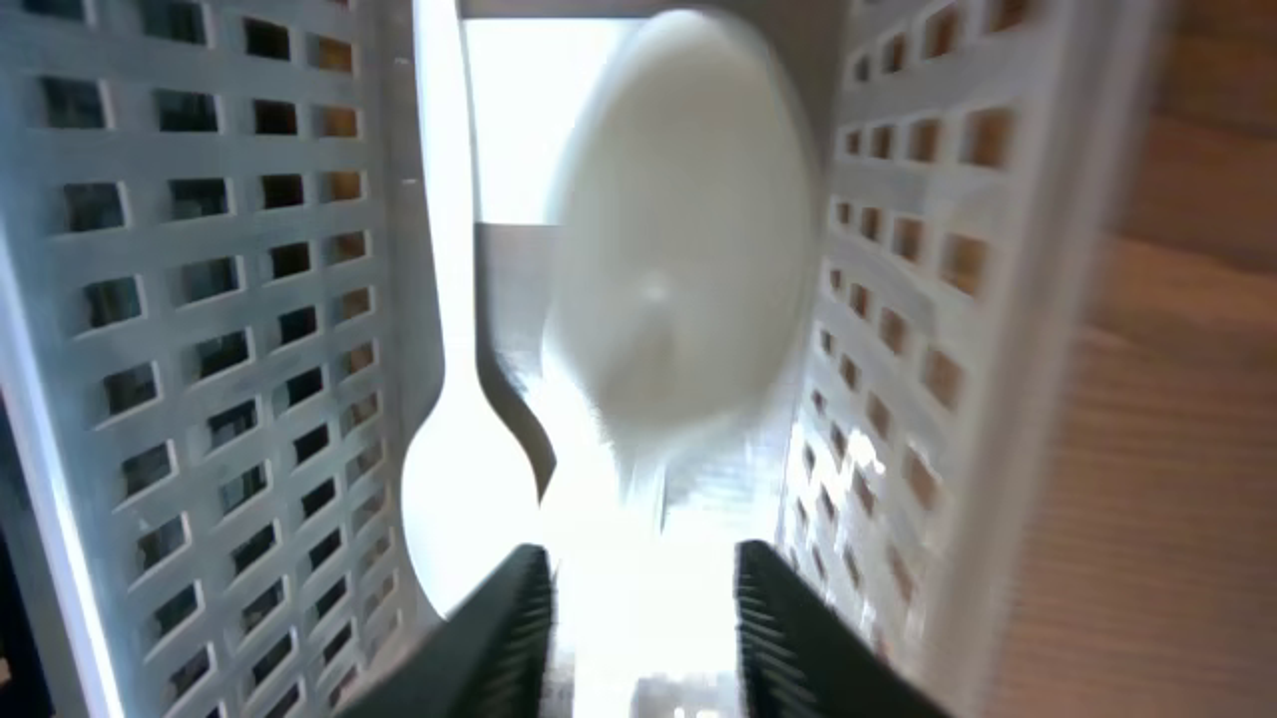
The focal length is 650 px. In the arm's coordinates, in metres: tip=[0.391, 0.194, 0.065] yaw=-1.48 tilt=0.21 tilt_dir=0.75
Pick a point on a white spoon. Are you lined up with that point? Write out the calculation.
White spoon: at (467, 497)
Going straight down, the gripper lands at: (670, 422)
Gap right in the picture ≈ -0.051 m
Gap up in the picture ≈ -0.021 m
Picture right, in the arm's axes = (cos(yaw), sin(yaw)) = (cos(-1.48), sin(-1.48)) = (0.091, -0.996)
Picture up, in the arm's axes = (-sin(yaw), cos(yaw)) = (0.996, 0.091)
Move = gap right * picture right + gap up * picture up = -0.051 * (0.091, -0.996) + (-0.021) * (0.996, 0.091) = (-0.026, 0.049) m
New position = tip + move = (0.391, 0.194) + (-0.026, 0.049) = (0.365, 0.243) m
Length of the move = sqrt((-0.026)^2 + 0.049^2) = 0.055 m
Lined up (within 0.02 m)? 0.055 >= 0.02, so no
